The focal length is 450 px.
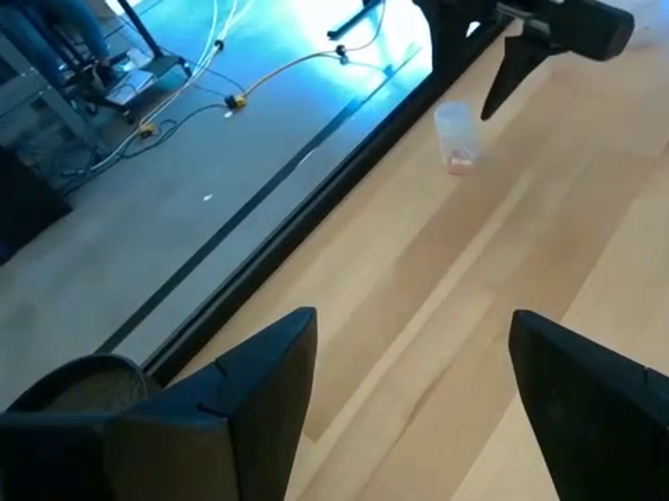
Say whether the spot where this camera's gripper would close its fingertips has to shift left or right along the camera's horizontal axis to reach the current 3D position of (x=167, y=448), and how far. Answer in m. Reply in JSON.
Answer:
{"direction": "left", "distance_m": 0.036}

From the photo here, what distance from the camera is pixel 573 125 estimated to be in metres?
0.409

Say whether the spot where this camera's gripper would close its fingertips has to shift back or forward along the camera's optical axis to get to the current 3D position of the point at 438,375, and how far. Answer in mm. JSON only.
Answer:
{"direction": "forward", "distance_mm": 201}

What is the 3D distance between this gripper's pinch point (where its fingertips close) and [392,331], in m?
0.243

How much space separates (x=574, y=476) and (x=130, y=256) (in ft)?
7.508

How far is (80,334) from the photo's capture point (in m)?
1.918

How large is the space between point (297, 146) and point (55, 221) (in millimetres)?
1490

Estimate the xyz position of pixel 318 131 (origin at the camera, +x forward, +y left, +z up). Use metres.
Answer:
(2.238, 0.073, 0.585)

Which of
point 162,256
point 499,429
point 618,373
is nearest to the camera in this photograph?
point 618,373

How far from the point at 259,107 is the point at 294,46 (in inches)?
24.40

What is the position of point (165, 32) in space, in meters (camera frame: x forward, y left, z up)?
(3.733, 1.343, 1.745)

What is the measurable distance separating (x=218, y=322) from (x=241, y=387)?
0.359m

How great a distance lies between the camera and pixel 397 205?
0.430 m

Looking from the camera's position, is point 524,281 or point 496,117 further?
point 496,117

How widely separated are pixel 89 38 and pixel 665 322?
3.608 meters

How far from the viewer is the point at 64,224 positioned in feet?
8.427

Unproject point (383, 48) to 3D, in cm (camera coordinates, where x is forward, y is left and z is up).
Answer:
(250.6, -28.1, 113.2)

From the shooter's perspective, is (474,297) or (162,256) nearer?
(474,297)

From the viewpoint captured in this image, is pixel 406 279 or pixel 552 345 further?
pixel 406 279

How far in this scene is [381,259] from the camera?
1.300 ft

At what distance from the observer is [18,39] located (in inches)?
103.32

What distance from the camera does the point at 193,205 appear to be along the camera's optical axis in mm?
2223

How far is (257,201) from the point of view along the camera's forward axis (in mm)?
2061

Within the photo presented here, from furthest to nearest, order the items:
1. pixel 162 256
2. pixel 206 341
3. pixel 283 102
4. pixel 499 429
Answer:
pixel 283 102 > pixel 162 256 > pixel 206 341 > pixel 499 429

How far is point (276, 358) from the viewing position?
0.258ft

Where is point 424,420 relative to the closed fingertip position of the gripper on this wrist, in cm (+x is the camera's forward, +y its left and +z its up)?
(18.6, -4.0, -9.3)

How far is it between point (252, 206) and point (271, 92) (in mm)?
953
